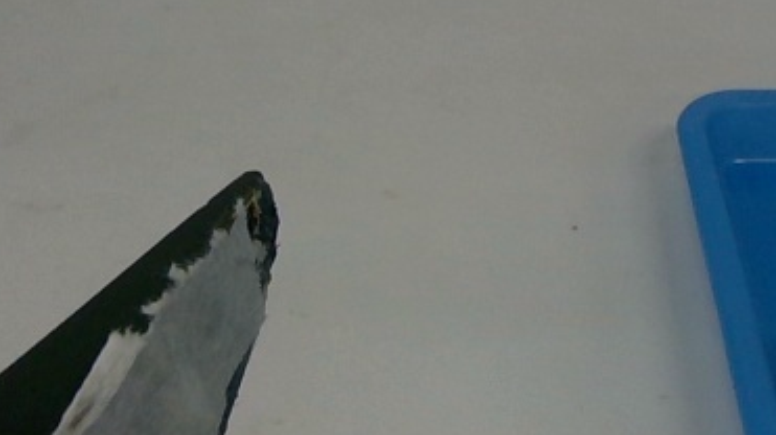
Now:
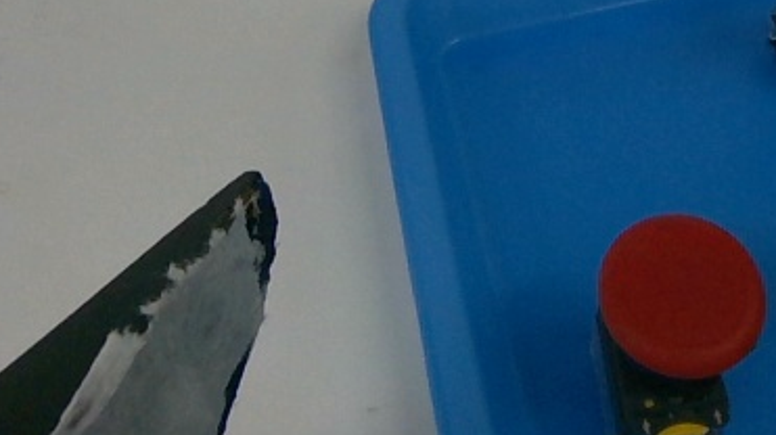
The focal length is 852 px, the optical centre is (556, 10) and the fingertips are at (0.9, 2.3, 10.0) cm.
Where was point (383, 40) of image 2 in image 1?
[692, 139]
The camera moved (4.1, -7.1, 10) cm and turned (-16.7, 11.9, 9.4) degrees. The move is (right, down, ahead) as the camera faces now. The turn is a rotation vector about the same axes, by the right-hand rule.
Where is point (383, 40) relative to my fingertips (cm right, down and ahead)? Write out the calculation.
Same point in image 1: (692, 139)
Lens distortion: small
Without the rotation = (692, 139) rotated by (16.7, -11.9, -9.4) degrees = (512, -120)
Parallax in y = -120 - 40 = -160 px
Pixels from centre = -120 - 10 = -130 px
Depth = (focal length * move down - pixels from centre * move ahead) / parallax = (852 * (-7.1) - (-130) * 10) / (-160) = (-6049.2 - (-1300)) / (-160) = -4749.2 / (-160) = 29.7 cm
Right of the camera = (x - centre x) * depth / focal length = (383 - 556) * 29.7 / 852 = -6.0 cm
Down from the camera = (y - centre y) * depth / focal length = (40 - 10) * 29.7 / 852 = 1.0 cm
Offset = (right, down, depth) - fingertips = (-6.0, 1.0, 29.7) - (0.9, 2.3, 10.0) = (-6.9, -1.3, 19.7) cm
Would the fingertips close on that exact spot? no
